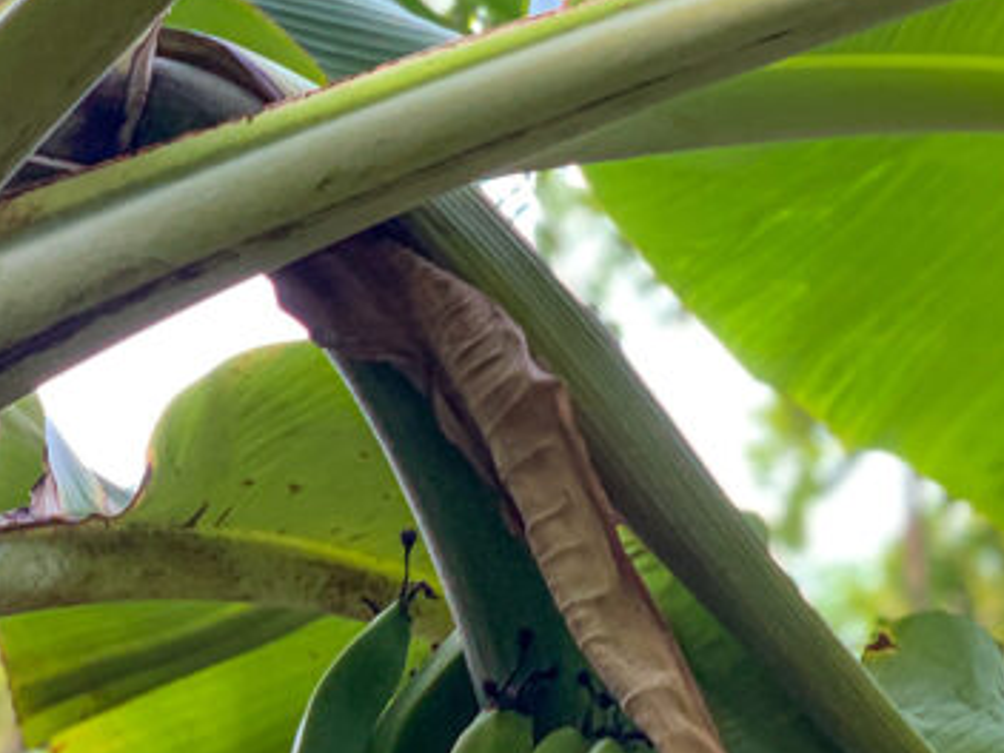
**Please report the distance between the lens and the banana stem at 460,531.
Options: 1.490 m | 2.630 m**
1.490 m

